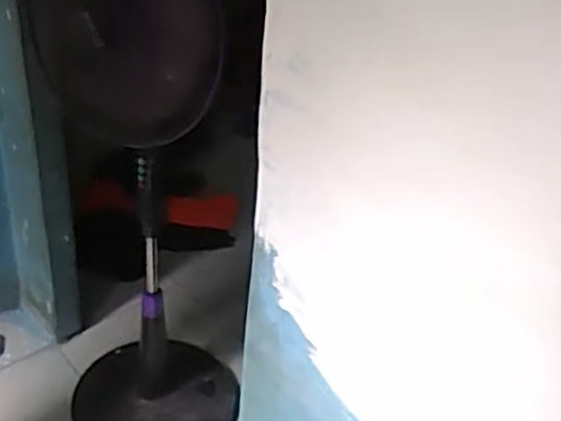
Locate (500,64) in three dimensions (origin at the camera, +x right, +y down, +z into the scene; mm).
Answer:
(211, -140, 755)

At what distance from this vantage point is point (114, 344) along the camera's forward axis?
2067 mm

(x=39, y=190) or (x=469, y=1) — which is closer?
(x=469, y=1)

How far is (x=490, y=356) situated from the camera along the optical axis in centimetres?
94.0

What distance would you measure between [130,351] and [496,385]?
130.7 cm

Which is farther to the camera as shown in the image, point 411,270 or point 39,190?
point 39,190

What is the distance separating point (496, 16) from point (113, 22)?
3.354 feet

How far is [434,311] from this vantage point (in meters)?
0.99

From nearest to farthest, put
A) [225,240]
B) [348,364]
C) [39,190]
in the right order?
[348,364]
[39,190]
[225,240]

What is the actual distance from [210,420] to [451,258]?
113.0cm

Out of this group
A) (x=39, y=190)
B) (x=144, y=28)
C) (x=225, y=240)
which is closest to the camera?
(x=144, y=28)

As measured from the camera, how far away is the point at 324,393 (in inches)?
45.80

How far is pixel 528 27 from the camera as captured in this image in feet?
2.33

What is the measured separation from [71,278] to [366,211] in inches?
46.27

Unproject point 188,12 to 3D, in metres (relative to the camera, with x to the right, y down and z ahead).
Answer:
(-0.175, -0.379, 1.484)

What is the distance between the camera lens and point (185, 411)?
6.313ft

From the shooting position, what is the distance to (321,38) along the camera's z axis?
35.87 inches

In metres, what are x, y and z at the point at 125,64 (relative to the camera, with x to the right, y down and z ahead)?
(-0.325, -0.306, 1.627)

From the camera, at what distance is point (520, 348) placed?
900 mm

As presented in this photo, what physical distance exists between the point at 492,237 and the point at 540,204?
0.09m

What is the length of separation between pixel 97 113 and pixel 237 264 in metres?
0.75

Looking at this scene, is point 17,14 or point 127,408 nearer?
point 17,14

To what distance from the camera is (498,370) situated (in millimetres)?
935
